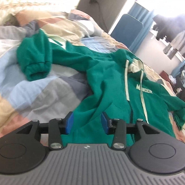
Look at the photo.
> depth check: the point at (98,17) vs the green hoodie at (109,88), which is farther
The point at (98,17) is further away.
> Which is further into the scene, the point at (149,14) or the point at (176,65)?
That would be the point at (176,65).
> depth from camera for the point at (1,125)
It's 181 mm away.
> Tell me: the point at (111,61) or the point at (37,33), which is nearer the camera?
Pretty sure it's the point at (37,33).
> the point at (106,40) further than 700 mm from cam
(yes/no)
Yes
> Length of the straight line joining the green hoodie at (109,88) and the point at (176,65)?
Just about 2839 mm.
